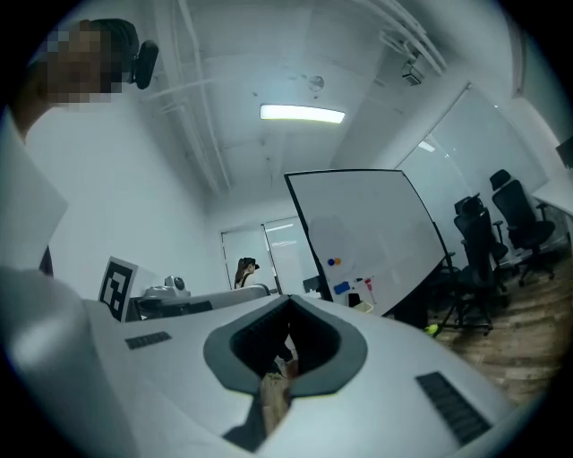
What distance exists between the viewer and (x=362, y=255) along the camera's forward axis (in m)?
0.632

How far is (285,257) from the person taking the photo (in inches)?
107.42

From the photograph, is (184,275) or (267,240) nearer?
(184,275)

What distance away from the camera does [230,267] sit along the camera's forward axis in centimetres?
251.9

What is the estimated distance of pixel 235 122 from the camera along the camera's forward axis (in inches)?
71.86

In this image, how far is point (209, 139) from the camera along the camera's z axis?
186.1 centimetres

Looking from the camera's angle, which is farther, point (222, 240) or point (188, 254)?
point (222, 240)

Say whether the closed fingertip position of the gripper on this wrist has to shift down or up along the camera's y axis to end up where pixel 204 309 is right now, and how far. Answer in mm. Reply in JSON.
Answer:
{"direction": "down", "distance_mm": 20}

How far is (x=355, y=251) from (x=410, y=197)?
84.9 cm

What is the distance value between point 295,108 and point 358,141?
207.3cm

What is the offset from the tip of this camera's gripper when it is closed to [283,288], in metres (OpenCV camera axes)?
(-0.102, 1.126, 2.419)

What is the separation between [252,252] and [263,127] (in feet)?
7.904

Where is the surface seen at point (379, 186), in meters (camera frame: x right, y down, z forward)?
(0.667, -0.312, 0.868)

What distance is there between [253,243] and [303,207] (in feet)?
7.364

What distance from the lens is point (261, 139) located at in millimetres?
2299

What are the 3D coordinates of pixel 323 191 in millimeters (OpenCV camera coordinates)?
(199, -212, 748)

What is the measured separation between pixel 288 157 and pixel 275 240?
1923 mm

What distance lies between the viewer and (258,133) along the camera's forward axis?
7.120 feet

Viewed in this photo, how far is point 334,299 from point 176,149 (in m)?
2.767

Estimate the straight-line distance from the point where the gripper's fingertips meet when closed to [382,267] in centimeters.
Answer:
74.3

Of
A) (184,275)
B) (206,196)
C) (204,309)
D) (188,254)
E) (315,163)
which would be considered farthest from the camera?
(315,163)

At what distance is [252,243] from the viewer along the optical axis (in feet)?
8.975

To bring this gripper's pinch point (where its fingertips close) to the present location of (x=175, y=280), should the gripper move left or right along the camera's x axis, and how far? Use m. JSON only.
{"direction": "left", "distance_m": 0.145}

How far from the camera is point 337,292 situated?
54.0 centimetres

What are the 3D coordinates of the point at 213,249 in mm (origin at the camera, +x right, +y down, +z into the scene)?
(-1541, 420, 2539)

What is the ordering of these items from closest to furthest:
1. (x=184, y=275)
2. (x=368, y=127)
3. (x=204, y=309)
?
1. (x=204, y=309)
2. (x=184, y=275)
3. (x=368, y=127)

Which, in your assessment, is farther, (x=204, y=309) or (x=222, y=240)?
(x=222, y=240)
